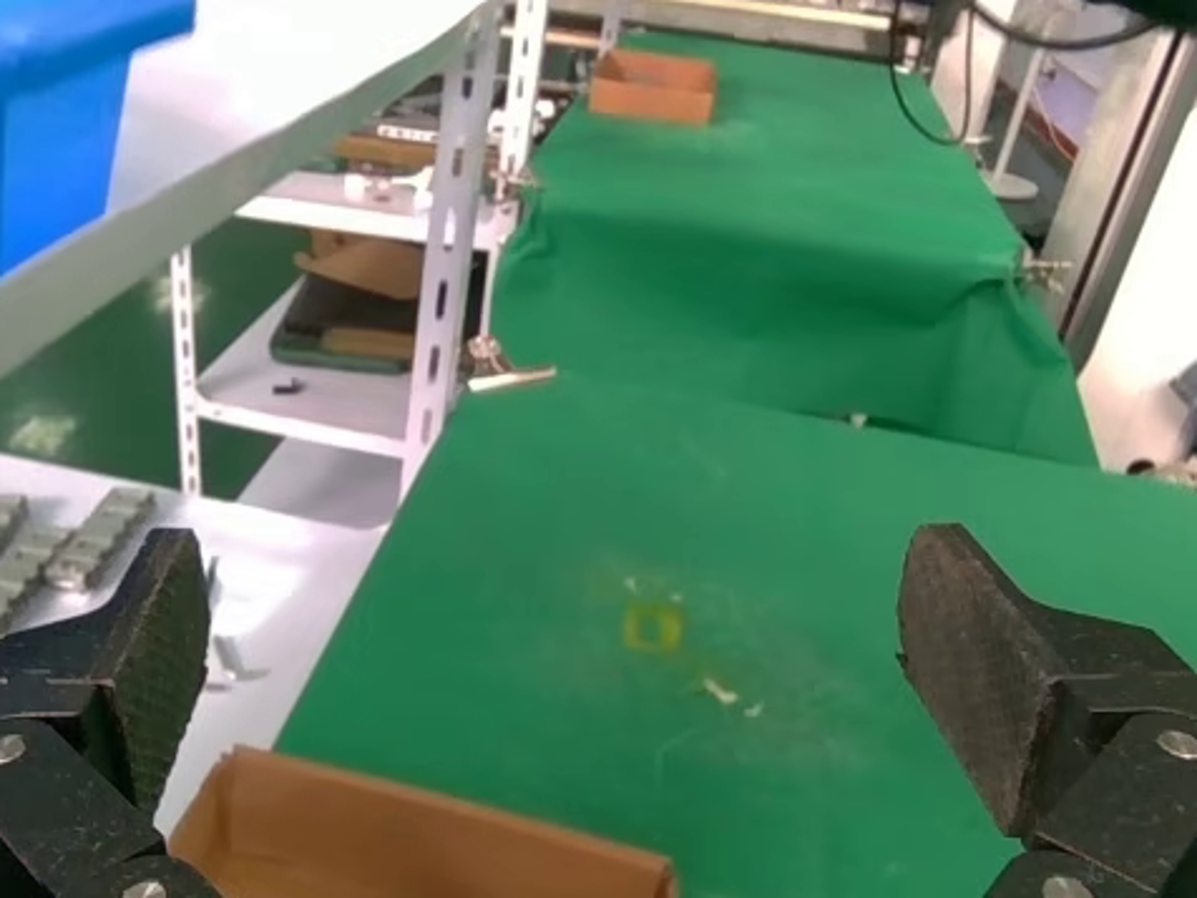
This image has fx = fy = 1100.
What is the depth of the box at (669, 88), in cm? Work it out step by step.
Physical size ≈ 17.3 cm
Edge pixels: (595, 79), (715, 94)
Apparent size = √((715 − 595)² + (94 − 79)²) = 121 px
Distance = focal length × physical size ÷ apparent size = 1100 × 17.3 ÷ 121 = 157.3 cm
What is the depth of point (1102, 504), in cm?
75.4
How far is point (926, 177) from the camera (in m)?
1.455
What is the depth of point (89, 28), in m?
0.232
